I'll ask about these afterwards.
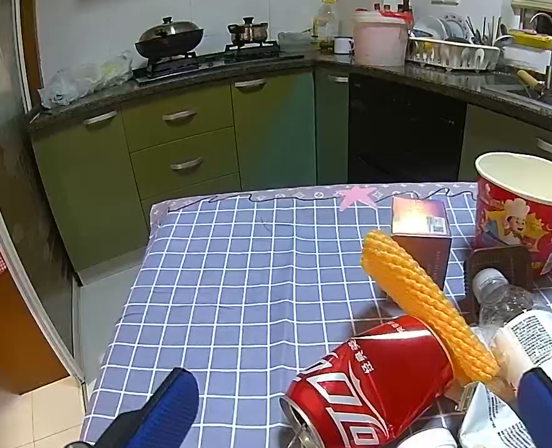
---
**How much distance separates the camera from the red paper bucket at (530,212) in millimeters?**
311

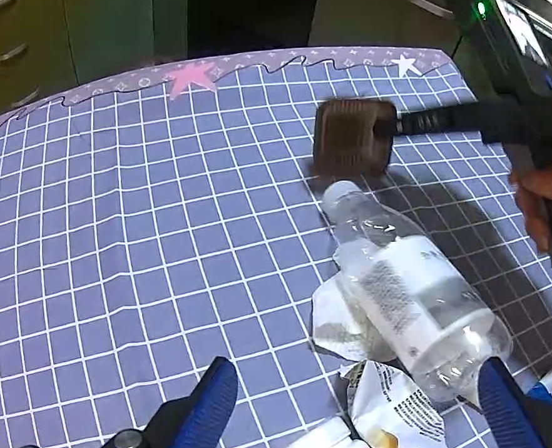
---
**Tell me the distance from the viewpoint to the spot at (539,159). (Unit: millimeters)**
171

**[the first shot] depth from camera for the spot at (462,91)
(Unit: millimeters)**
962

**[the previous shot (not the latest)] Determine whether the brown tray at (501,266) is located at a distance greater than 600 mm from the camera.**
Nope

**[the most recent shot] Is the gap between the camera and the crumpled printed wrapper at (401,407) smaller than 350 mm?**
Yep

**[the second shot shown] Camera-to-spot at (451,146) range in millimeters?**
386

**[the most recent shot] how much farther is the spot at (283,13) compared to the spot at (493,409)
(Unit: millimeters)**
931

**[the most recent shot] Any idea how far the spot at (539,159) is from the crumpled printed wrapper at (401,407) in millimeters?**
164

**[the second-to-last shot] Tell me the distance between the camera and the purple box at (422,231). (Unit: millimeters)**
314

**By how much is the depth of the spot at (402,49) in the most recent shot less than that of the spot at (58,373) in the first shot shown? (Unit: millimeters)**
676

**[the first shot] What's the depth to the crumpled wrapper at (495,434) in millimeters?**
187

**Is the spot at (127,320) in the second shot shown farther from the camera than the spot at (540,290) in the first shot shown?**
Nope

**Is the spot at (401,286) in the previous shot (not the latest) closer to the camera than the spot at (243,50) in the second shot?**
Yep

